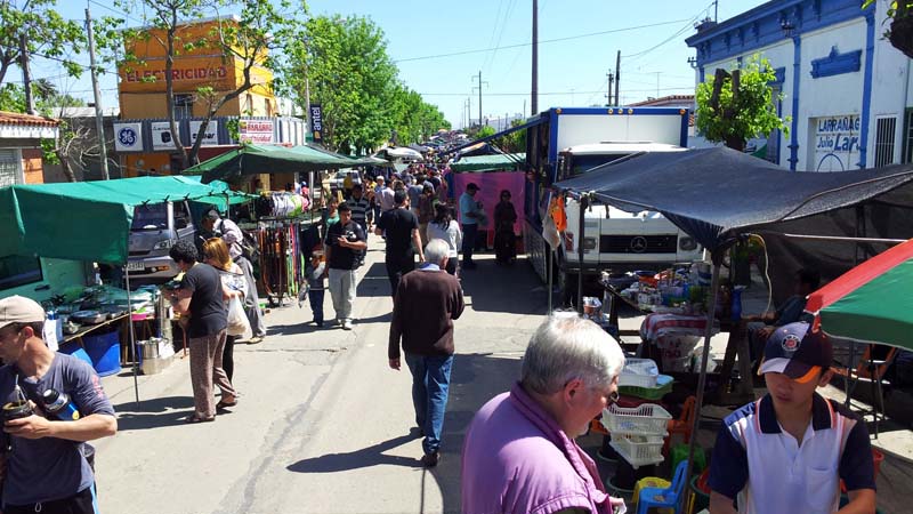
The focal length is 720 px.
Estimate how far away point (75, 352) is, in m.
7.90
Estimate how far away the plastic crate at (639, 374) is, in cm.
571.1
